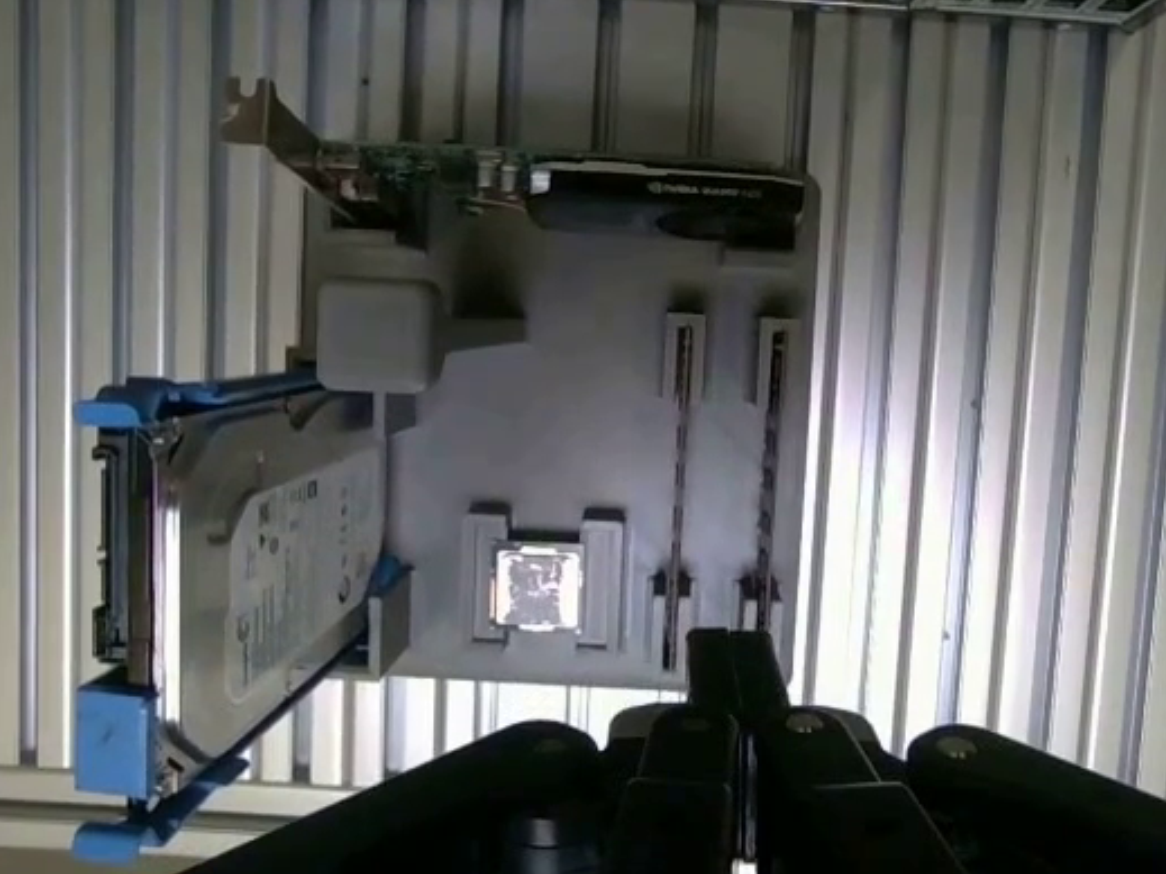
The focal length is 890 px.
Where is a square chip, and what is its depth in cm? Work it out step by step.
Pixel: (542, 585)
Endpoints: (535, 632), (538, 544)
Apparent size = √((538 - 535)² + (632 - 544)²) = 88 px
True size ≈ 3.6 cm
Depth = focal length · true size / apparent size = 890 · 3.6 / 88 = 36.4 cm
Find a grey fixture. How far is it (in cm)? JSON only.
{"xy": [576, 396], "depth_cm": 35.8}
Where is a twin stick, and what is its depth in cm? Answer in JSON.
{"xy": [767, 472], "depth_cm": 36.1}
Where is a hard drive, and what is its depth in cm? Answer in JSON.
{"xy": [239, 576], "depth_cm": 25.1}
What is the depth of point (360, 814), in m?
0.09
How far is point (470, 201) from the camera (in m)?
0.31
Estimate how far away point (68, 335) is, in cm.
36.7
